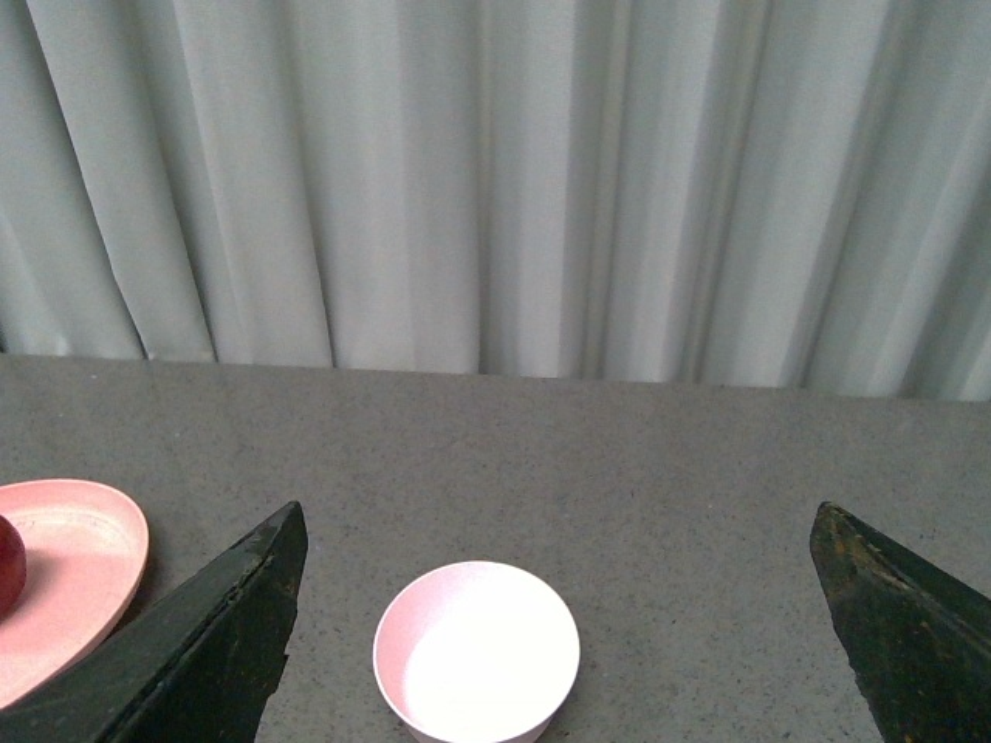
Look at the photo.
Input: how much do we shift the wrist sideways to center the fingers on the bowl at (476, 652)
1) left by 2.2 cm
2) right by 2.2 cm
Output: 1) left by 2.2 cm
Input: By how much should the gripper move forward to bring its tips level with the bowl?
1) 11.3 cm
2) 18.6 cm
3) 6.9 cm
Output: 2) 18.6 cm
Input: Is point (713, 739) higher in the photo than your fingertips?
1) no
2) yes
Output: 1) no
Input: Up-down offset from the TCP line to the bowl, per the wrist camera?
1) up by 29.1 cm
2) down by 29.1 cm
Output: 2) down by 29.1 cm
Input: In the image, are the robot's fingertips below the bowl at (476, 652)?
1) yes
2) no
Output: 2) no
